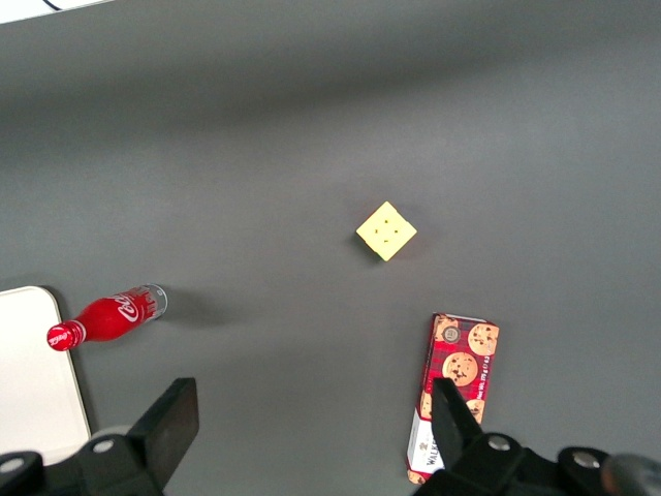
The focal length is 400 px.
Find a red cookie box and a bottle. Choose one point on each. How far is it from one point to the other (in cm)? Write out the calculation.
Red cookie box: at (462, 341), depth ~ 53.8 cm
Bottle: at (106, 319), depth ~ 45.3 cm
Offset in the image plane ~ 43.6 cm
Depth offset = 53.8 - 45.3 = 8.5 cm
Straight-line distance = sqrt(offset in the image plane**2 + depth offset**2) = sqrt(43.6**2 + 8.5**2) = 44.4 cm
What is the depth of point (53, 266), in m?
0.580
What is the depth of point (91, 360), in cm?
58.9
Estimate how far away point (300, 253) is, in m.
0.574
